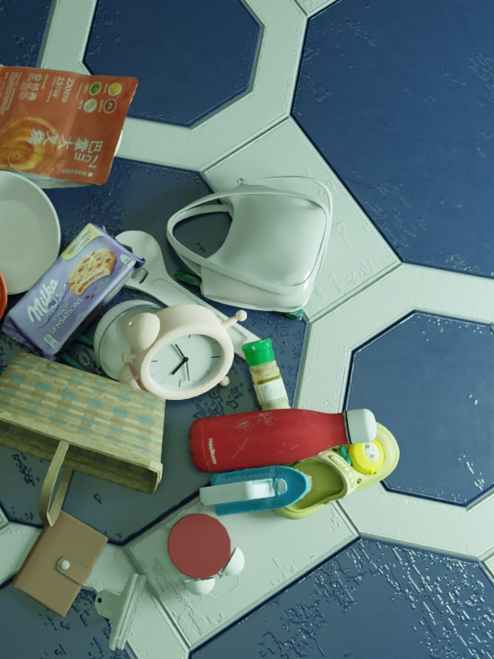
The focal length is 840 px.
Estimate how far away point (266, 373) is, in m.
1.132
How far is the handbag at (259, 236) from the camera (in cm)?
119.0
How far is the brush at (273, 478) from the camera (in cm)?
109.2
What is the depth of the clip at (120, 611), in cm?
112.1
